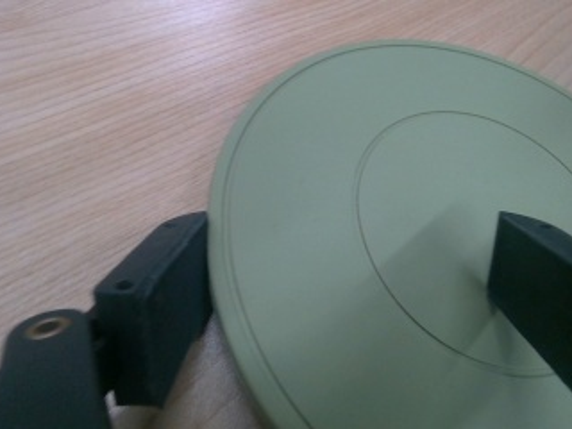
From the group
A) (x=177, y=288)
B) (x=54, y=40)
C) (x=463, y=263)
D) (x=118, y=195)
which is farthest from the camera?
(x=54, y=40)

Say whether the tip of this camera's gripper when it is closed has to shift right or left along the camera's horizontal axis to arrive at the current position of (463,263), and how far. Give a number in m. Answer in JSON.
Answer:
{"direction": "right", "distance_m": 0.027}

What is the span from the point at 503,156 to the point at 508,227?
4.3 centimetres

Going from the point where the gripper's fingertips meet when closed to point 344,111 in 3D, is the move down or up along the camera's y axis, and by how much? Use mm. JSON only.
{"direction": "up", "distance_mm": 37}

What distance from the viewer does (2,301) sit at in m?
0.097

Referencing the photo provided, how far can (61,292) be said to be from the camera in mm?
100

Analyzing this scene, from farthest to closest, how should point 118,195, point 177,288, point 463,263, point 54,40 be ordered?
point 54,40 → point 118,195 → point 463,263 → point 177,288

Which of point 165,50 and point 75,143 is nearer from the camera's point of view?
point 75,143

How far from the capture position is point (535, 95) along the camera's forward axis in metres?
0.138

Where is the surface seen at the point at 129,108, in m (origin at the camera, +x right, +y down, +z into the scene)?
(-0.051, -0.035, 0.129)

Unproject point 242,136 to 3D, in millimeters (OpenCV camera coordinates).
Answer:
(-11, -20, 101)

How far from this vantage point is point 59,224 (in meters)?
0.108

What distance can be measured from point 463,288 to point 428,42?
10.4cm

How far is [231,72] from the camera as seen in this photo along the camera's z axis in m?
0.144

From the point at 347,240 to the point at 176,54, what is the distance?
0.326 ft

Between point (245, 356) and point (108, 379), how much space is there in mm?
26

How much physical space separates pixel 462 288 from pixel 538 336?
19mm

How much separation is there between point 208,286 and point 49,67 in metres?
0.100

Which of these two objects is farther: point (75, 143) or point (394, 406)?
point (75, 143)

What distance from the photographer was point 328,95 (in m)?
0.114

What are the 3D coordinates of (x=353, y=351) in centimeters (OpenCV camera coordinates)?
(1.4, 2.8, 7.9)

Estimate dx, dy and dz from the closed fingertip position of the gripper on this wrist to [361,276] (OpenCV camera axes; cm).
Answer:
(0.1, 0.6, -2.6)

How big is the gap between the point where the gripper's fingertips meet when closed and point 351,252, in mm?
23

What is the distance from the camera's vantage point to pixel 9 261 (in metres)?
0.102

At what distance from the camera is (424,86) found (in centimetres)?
12.9

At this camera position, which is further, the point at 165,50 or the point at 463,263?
the point at 165,50

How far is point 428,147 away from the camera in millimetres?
110
